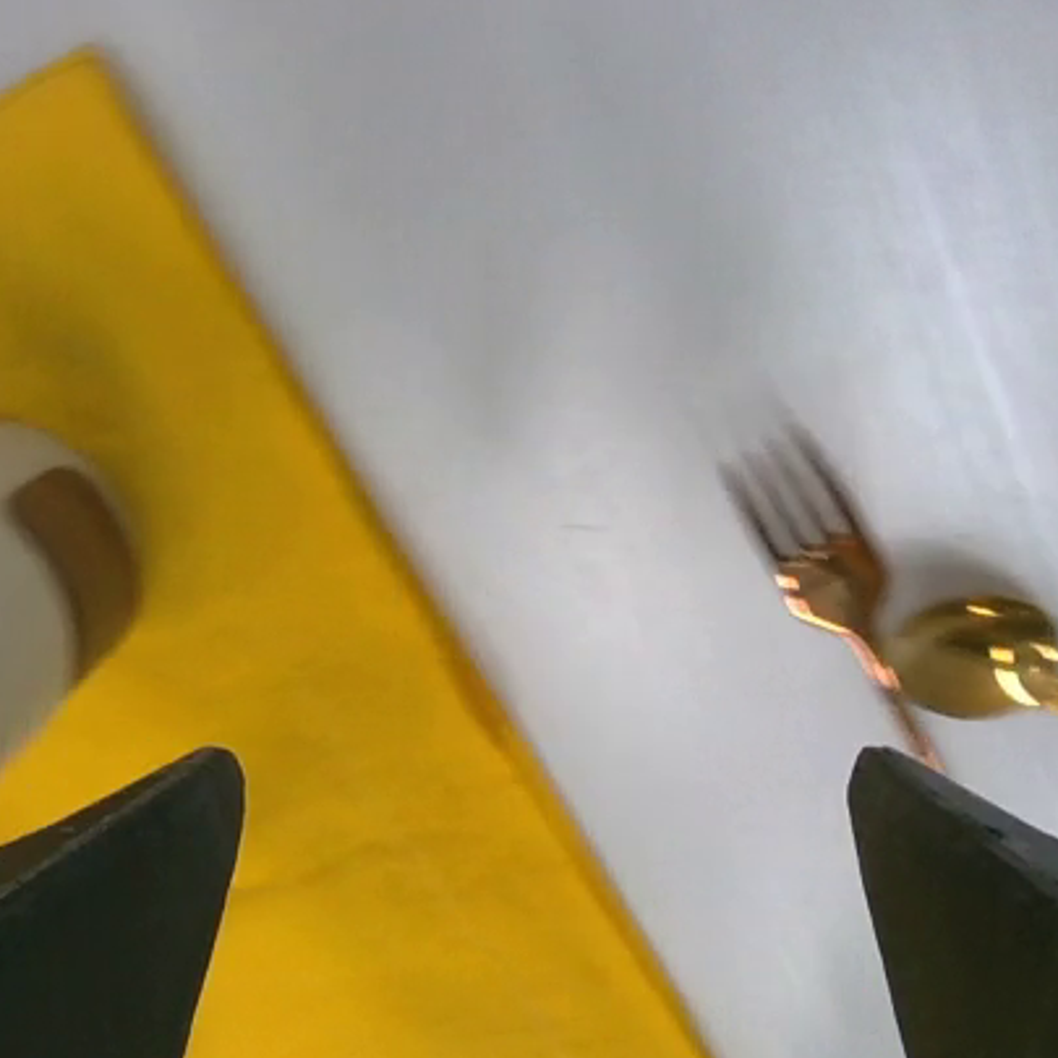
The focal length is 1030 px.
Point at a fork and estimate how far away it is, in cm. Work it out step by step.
Pixel: (811, 531)
Edges: (813, 623), (888, 585)
Apparent span = √((888 − 813)² + (623 − 585)²) = 84 px
Physical span ≈ 1.9 cm
Distance from the camera = focal length × physical span ÷ apparent span = 1030 × 1.9 ÷ 84 = 23.3 cm
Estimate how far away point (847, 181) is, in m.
0.204
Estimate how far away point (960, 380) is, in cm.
21.9
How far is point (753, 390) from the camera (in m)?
0.224
